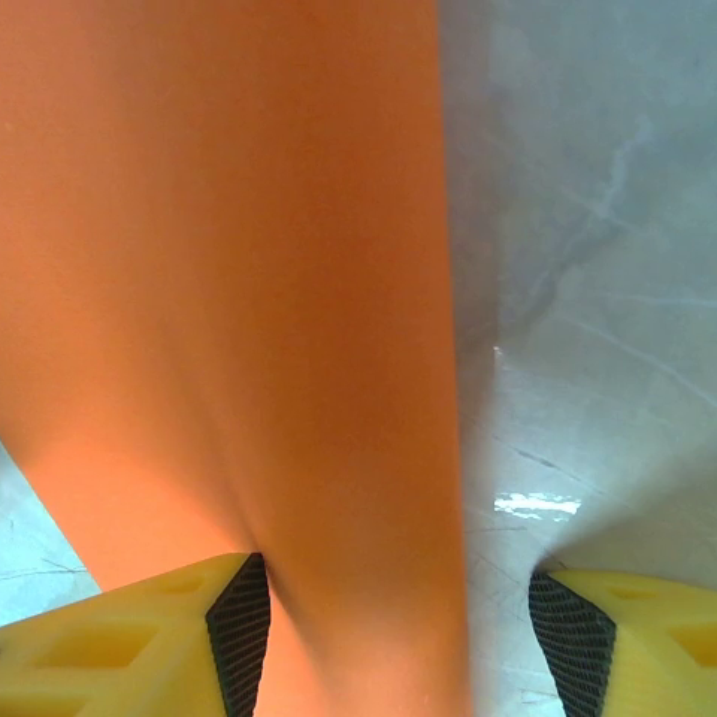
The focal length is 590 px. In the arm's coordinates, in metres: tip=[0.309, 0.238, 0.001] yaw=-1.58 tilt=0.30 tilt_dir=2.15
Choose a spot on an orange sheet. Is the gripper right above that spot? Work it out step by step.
Orange sheet: pixel (190, 295)
Going straight down, the gripper lands at: (410, 581)
Gap right in the image ≈ -0.023 m
Gap up in the image ≈ 0.052 m
Image right, in the arm's axes = (cos(yaw), sin(yaw)) = (cos(-1.58), sin(-1.58)) = (-0.009, -1.000)
Image up, in the arm's axes = (-sin(yaw), cos(yaw)) = (1.000, -0.009)
Move = gap right × image right + gap up × image up = -0.023 × (-0.009, -1.000) + 0.052 × (1.000, -0.009) = (0.052, 0.023) m
New position = tip + move = (0.309, 0.238) + (0.052, 0.023) = (0.361, 0.261) m
Length of the move = √(0.052² + 0.023²) = 0.057 m
Lined up (within 0.02 m)? 0.057 ≥ 0.02, so no
